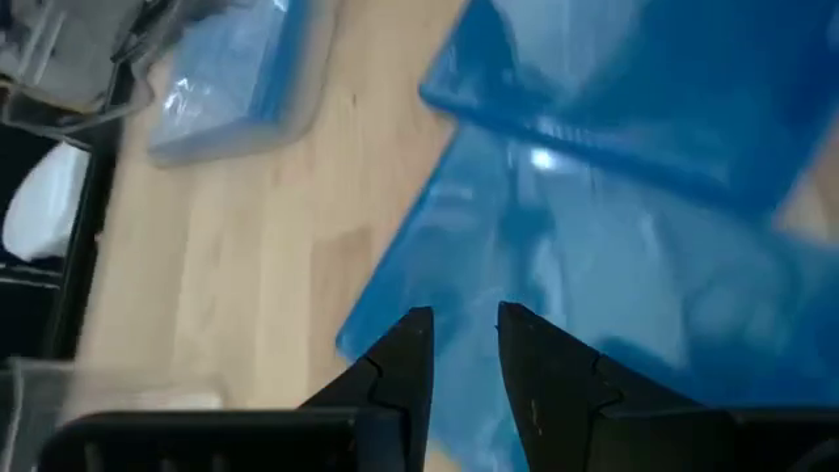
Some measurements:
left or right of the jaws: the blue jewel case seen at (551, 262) right
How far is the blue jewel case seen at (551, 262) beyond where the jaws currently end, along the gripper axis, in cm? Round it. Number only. 6
